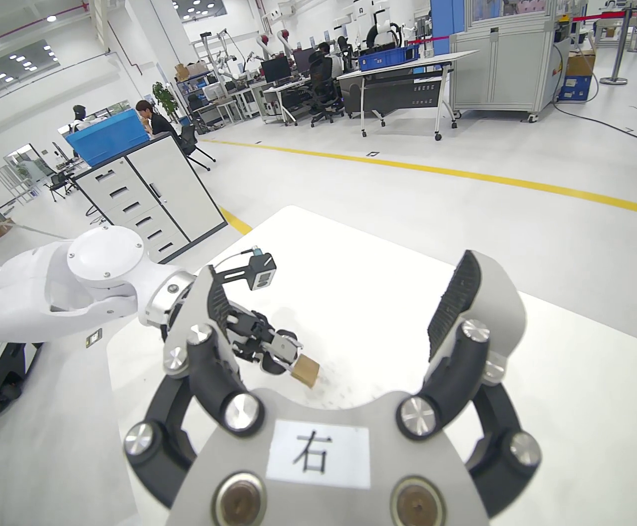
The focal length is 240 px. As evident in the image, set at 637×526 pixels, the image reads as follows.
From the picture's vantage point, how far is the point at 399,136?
2.714m

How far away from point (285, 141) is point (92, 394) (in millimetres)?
4044

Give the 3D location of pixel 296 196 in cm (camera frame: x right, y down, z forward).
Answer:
(-20.9, -69.0, 241.0)

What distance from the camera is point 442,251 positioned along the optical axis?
4.466ft

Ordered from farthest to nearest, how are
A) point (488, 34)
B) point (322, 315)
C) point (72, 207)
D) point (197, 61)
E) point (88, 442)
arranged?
point (197, 61)
point (72, 207)
point (488, 34)
point (88, 442)
point (322, 315)

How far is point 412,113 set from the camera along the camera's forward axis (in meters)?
3.187

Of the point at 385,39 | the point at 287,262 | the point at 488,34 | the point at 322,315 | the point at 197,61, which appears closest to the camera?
the point at 322,315

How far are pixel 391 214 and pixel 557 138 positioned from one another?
164.0 cm

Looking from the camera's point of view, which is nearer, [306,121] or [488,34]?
[488,34]

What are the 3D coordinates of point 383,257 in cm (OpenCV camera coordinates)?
(13.5, -1.3, 48.2)

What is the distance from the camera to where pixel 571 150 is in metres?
1.620

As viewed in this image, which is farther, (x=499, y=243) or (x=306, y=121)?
(x=306, y=121)

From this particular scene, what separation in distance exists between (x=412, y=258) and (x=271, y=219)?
437mm

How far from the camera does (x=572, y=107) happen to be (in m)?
2.064

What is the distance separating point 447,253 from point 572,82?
2.818 metres

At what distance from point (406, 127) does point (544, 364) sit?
3298 millimetres

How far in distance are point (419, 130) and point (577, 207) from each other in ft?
6.306

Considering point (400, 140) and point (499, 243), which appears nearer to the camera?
point (499, 243)

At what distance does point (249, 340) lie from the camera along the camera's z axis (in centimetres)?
28.6

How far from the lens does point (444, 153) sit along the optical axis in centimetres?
213.1

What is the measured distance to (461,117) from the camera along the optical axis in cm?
258.9

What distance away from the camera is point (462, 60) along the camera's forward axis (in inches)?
87.49

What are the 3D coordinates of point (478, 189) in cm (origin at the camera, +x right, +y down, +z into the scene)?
(116.8, -53.2, 163.4)
